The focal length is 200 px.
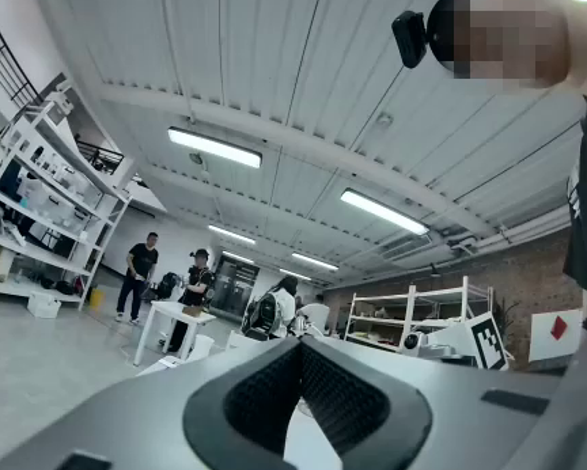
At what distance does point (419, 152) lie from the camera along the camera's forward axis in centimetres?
179.4

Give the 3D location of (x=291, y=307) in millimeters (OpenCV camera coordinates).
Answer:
(-23, 810, 2203)

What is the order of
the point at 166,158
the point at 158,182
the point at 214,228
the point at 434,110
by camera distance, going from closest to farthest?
1. the point at 434,110
2. the point at 166,158
3. the point at 158,182
4. the point at 214,228

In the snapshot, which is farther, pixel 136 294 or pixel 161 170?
pixel 161 170

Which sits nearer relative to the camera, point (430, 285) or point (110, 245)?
point (430, 285)

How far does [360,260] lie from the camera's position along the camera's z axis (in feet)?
15.475

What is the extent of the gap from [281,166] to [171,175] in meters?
2.455

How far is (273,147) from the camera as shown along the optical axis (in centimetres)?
239.0

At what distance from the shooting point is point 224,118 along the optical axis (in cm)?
191.6

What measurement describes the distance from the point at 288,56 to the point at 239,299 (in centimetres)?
487.8

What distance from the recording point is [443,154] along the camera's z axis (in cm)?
168.4

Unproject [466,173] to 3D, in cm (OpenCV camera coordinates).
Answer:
(184.8, -65.9, 175.2)

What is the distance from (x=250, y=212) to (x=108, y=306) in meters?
3.353

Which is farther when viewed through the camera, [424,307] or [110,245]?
[110,245]

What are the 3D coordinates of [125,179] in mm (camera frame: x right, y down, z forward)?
(-2968, -972, 2966)

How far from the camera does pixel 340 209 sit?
10.739ft

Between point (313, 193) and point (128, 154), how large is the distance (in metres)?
3.288

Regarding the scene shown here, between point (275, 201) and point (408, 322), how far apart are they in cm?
295.8

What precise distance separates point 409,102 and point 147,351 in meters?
3.957

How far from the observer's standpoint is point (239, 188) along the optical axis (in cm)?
356.3

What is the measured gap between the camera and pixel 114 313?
276.8cm

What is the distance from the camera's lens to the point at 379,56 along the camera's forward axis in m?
1.128

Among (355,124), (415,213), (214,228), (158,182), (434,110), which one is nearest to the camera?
(434,110)
